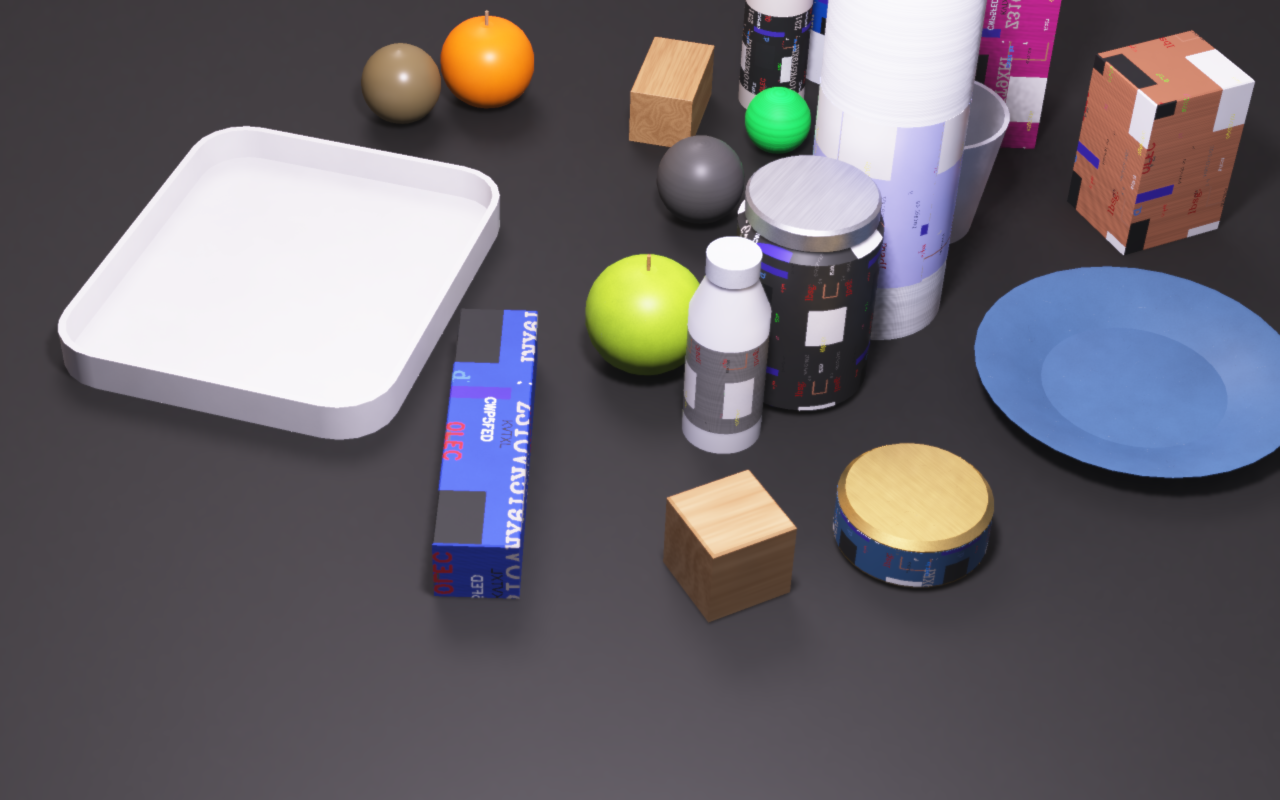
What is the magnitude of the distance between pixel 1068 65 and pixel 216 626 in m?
0.779

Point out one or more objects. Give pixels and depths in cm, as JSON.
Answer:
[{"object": "can", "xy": [913, 515], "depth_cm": 116.2}, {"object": "ball", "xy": [700, 179], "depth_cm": 137.4}]

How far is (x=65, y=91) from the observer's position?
1.507 metres

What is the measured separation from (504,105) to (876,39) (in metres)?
0.387

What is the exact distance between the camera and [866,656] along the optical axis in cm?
113.1

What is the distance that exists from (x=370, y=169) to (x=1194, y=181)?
53.2 centimetres

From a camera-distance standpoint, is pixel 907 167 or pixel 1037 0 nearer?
pixel 907 167

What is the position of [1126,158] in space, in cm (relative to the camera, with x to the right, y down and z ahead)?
(30.6, -15.2, 137.0)

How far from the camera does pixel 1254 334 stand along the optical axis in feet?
4.327

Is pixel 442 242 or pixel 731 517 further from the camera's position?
pixel 442 242

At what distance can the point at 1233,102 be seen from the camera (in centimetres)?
135.6

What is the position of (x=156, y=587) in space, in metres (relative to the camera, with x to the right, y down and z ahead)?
(-0.256, 0.099, 1.152)

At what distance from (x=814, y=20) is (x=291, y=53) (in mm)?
373

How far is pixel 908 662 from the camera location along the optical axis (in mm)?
1129

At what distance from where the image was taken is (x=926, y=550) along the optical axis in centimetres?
114.7

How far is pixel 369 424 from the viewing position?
4.084 ft

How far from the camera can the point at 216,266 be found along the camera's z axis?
4.456 feet
